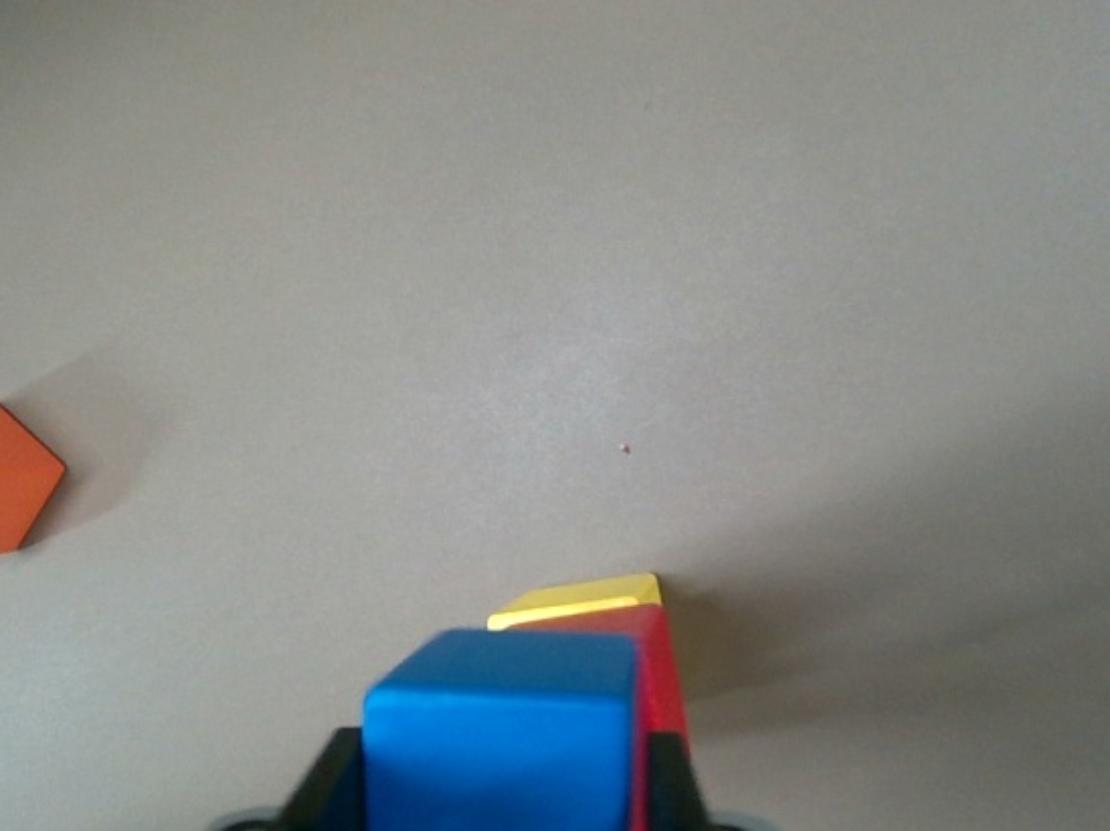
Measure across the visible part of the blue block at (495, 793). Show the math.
Physical size ≈ 4.7 cm
Edges: (366, 789), (629, 799)
Apparent size = sqrt((629 - 366)^2 + (799 - 789)^2) = 263 px
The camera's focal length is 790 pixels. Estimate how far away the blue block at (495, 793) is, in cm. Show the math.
Depth = focal length * physical size / apparent size = 790 * 4.7 / 263 = 14.1 cm
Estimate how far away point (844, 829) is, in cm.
27.4
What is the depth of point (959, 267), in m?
0.257
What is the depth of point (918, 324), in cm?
26.0
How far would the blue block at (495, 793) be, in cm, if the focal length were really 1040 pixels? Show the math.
Depth = focal length * physical size / apparent size = 1040 * 4.7 / 263 = 18.6 cm
